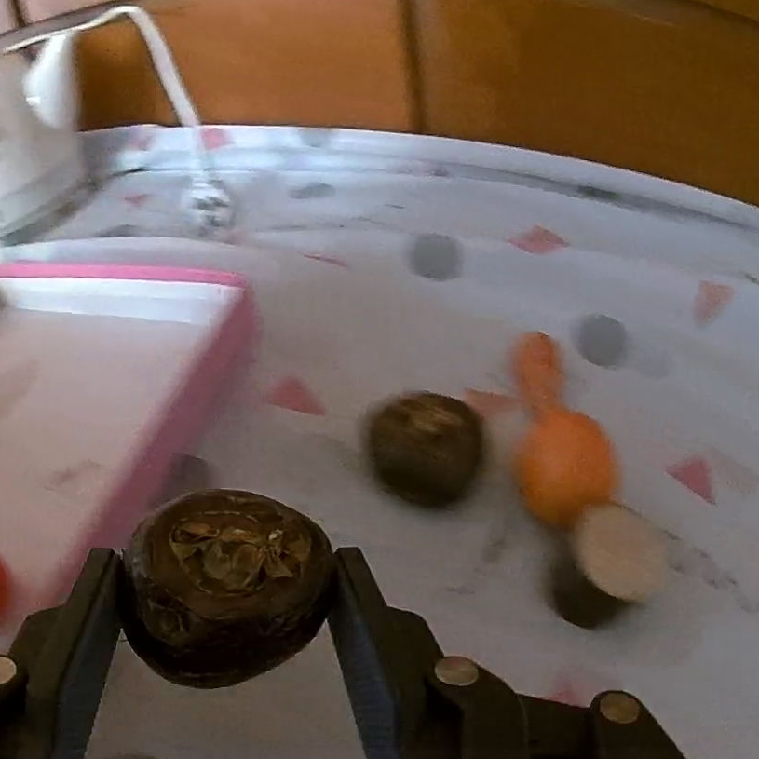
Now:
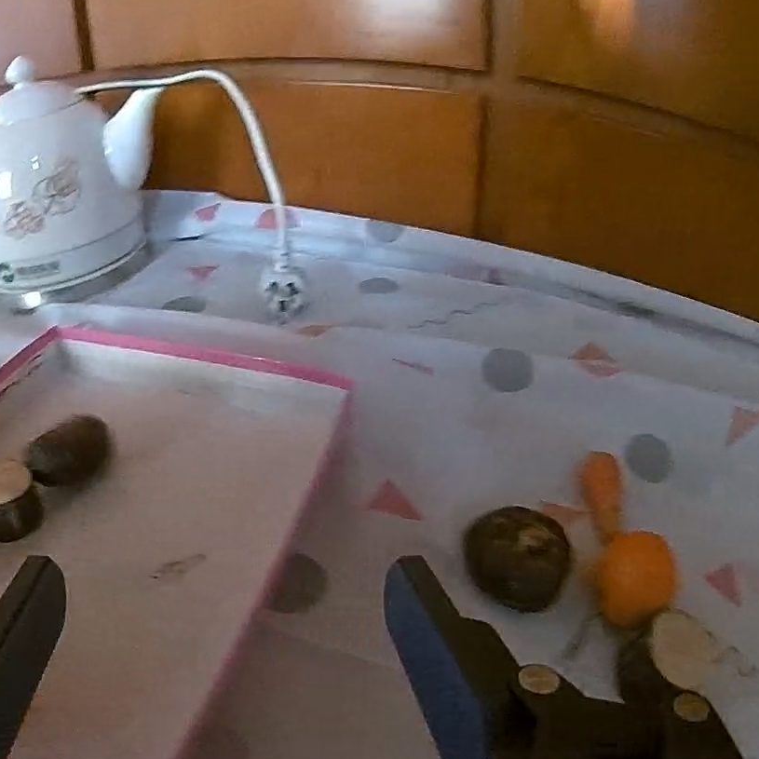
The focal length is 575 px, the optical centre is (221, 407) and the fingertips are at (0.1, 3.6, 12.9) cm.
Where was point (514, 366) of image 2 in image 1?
[441, 251]
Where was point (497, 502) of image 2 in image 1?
[410, 391]
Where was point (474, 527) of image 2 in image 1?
[379, 418]
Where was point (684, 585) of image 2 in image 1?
[628, 475]
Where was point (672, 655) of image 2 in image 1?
[605, 556]
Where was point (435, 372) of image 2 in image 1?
[354, 265]
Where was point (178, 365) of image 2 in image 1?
[90, 287]
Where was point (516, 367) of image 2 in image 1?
[443, 252]
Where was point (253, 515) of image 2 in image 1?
[145, 420]
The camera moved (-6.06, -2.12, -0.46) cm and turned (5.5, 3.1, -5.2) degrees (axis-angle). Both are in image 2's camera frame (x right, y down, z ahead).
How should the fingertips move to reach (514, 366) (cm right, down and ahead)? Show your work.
Match in image 1: (441, 251)
Lens distortion: too large to triangulate
Depth ≈ 29.8 cm
Right of the camera ≈ 16.8 cm
Down from the camera ≈ -2.4 cm
Offset = (right, down, depth) - fingertips = (16.8, -2.4, 29.8) - (0.1, 3.6, 12.9) = (16.7, -6.0, 16.9) cm
Between the fingers? no
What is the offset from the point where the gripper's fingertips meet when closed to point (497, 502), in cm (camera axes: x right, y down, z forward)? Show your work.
Match in image 1: (410, 391)
Lens distortion: too large to triangulate
Depth ≈ 24.5 cm
Right of the camera ≈ 13.0 cm
Down from the camera ≈ 4.4 cm
Offset = (right, down, depth) - fingertips = (13.0, 4.4, 24.5) - (0.1, 3.6, 12.9) = (12.9, 0.8, 11.6) cm
Between the fingers? no
